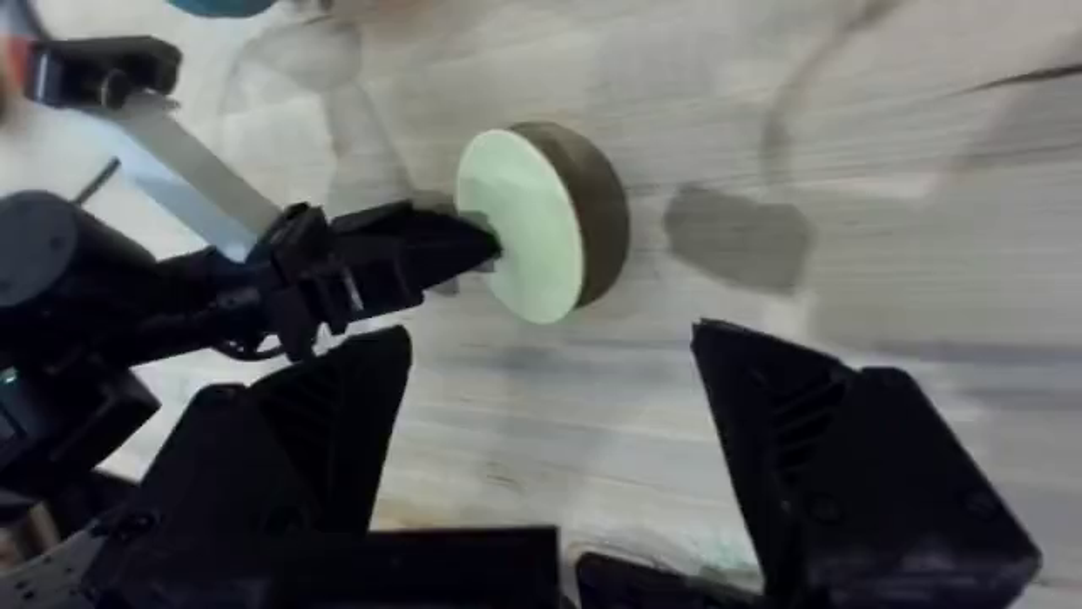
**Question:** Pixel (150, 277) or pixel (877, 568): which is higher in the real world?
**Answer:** Pixel (877, 568).

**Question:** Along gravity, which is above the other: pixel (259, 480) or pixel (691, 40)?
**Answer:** Pixel (259, 480).

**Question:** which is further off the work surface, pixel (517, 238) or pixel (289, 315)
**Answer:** Pixel (289, 315).

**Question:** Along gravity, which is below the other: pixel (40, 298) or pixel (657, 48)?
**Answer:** Pixel (657, 48).

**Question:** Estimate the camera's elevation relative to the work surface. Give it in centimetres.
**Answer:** ~31.3 cm.

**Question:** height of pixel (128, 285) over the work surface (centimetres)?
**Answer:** ~16.5 cm.

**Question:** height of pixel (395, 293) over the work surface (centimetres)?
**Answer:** ~8.0 cm.

